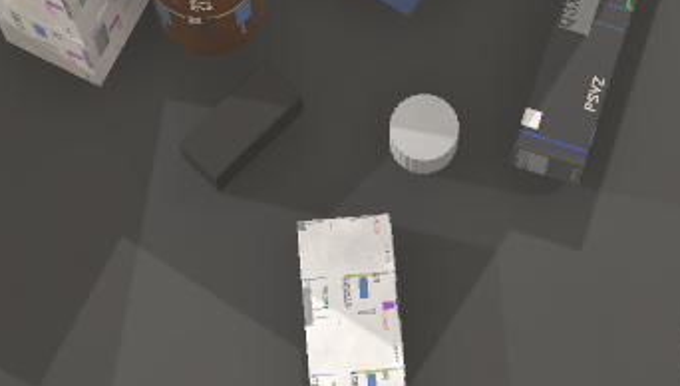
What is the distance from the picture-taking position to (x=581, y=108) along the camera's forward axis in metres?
1.297

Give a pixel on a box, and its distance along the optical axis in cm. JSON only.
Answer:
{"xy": [589, 26], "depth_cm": 131.0}

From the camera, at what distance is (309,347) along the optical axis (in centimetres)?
127.6

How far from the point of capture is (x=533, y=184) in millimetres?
1327

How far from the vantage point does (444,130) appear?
1306 mm

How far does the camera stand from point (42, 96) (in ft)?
4.416

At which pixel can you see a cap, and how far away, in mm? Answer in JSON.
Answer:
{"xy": [424, 134], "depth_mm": 1305}

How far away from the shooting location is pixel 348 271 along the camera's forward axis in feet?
4.221
